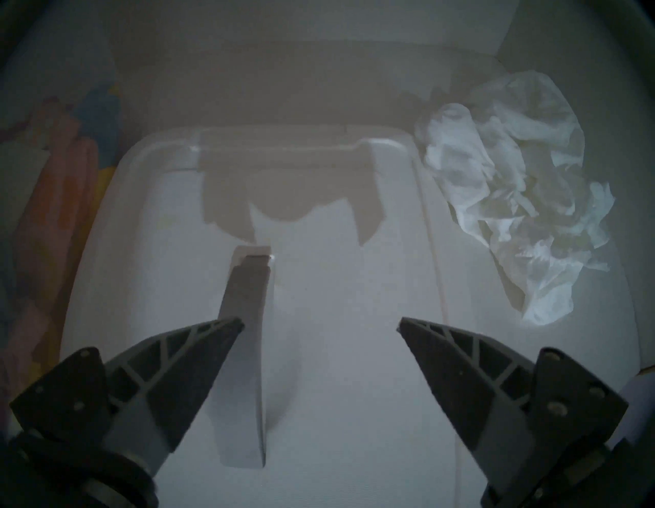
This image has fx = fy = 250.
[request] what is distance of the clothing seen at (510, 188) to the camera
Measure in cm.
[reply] Depth: 19.1 centimeters.
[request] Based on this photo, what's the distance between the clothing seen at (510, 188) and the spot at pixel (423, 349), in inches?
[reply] Straight line: 7.0 inches.
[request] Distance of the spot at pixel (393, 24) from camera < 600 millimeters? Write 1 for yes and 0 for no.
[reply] 1
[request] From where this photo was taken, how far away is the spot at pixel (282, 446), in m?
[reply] I'd estimate 0.132 meters.
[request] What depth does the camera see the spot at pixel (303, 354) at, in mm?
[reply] 154 millimeters from the camera.
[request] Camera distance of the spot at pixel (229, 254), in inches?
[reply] 7.1 inches.
